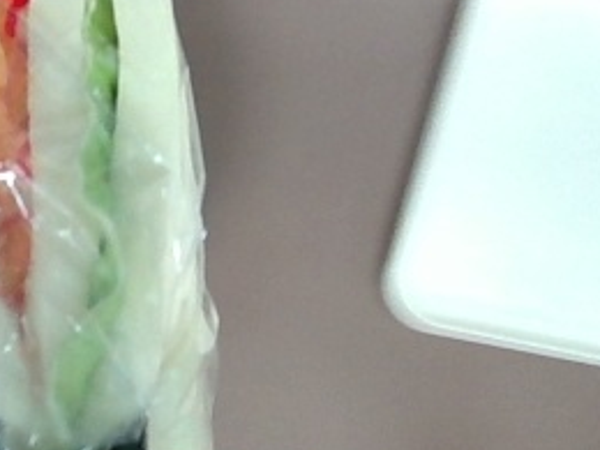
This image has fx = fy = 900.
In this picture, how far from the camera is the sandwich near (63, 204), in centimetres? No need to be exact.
About 13cm
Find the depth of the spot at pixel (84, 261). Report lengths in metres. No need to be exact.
About 0.13m
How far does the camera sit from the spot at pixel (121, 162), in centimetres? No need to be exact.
About 13cm
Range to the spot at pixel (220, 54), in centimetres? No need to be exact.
About 47cm
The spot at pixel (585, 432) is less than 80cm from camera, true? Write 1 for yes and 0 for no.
1
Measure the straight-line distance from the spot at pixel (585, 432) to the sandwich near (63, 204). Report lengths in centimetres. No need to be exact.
About 51cm
